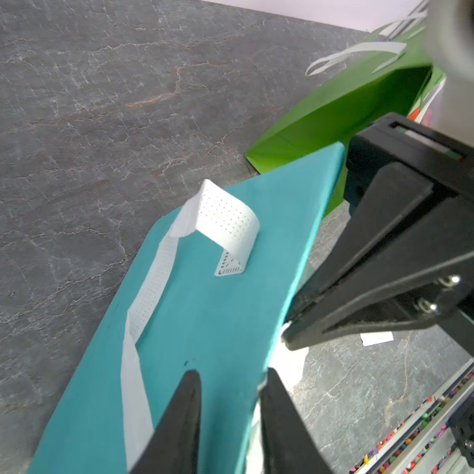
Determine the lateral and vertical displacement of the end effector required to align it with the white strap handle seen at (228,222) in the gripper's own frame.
0.1 in right / 1.5 in up
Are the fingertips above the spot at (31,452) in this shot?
yes
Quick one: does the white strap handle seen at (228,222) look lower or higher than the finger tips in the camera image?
higher
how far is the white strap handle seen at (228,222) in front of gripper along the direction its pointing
1.8 in
